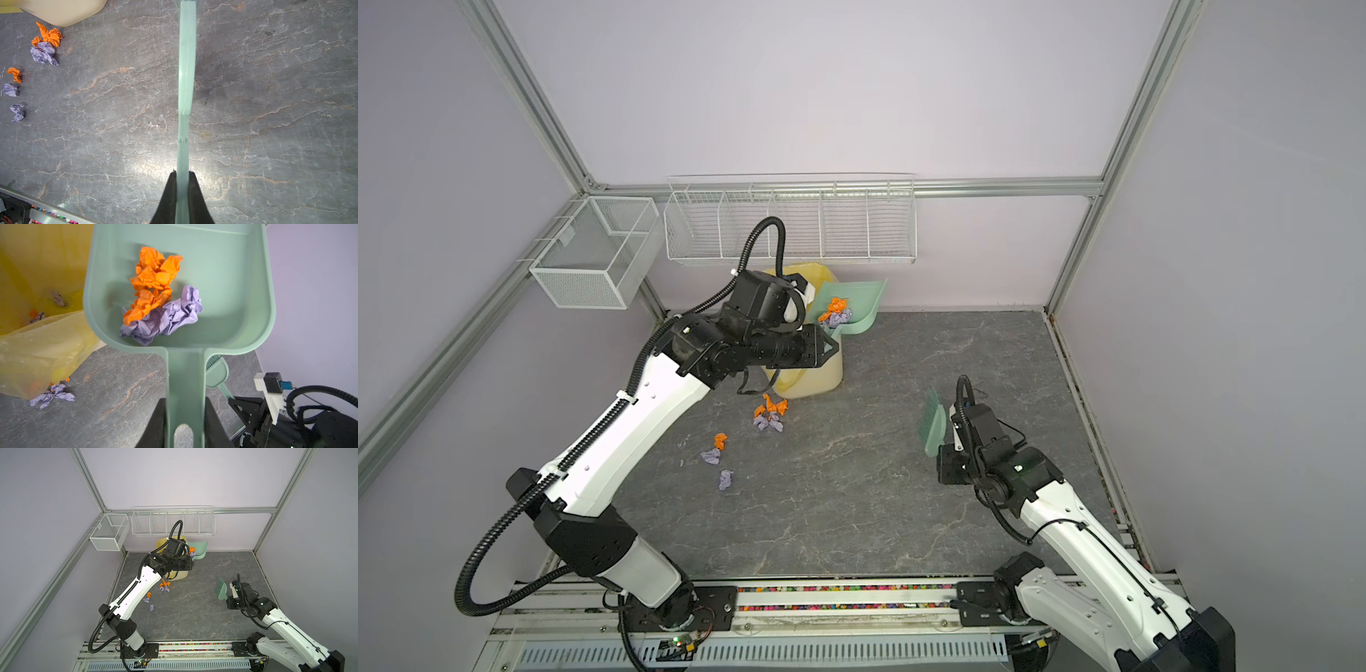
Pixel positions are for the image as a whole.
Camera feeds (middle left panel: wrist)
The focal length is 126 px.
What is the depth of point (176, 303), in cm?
11.5
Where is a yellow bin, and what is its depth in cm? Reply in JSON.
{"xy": [39, 272], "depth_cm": 27.7}
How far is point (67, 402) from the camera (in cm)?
30.6
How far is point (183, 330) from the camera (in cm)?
12.4
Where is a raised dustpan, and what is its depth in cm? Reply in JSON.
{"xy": [232, 282], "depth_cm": 12.8}
